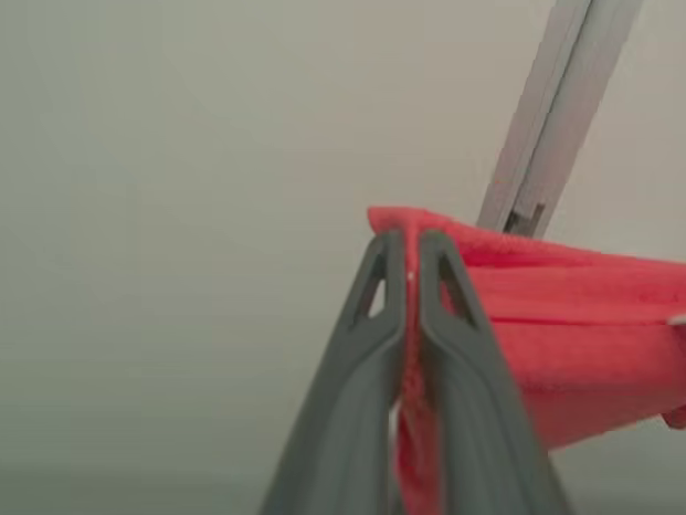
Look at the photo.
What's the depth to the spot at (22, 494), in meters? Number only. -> 0.580
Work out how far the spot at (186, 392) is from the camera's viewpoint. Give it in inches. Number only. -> 20.9
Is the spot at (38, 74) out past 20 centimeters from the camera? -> Yes.
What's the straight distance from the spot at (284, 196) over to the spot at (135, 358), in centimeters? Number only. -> 20.2
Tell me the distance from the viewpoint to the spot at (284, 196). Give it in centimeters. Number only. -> 44.5
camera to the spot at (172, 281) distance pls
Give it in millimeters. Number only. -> 477
